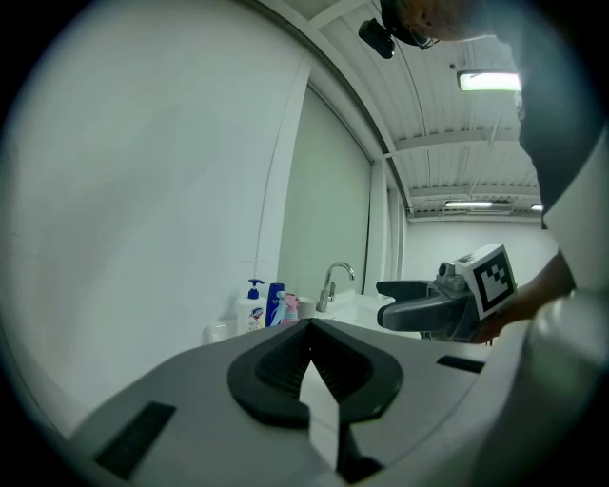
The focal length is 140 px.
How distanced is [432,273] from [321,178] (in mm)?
4058

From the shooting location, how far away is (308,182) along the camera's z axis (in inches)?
33.99

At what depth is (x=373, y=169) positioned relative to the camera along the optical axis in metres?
1.90

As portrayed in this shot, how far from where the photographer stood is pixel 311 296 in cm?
89.5

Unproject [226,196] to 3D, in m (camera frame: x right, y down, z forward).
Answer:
(-0.240, -0.147, 0.390)

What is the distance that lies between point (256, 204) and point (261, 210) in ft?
0.09

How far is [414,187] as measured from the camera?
2826 mm

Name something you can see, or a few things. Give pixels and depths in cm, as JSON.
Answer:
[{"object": "spray bottle", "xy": [288, 308], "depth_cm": 31.0}]

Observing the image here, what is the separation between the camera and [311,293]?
89.5cm

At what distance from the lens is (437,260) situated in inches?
119.55

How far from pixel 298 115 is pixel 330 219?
2.312 ft

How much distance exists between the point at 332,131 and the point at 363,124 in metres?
0.59

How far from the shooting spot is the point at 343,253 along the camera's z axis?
122.4 centimetres

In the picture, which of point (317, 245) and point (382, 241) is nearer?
point (317, 245)

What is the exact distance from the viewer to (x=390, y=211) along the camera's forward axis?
99.83 inches

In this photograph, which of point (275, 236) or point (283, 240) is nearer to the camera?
point (275, 236)

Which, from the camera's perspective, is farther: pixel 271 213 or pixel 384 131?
pixel 384 131

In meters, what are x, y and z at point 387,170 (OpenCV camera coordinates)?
(1.385, -1.272, 2.107)
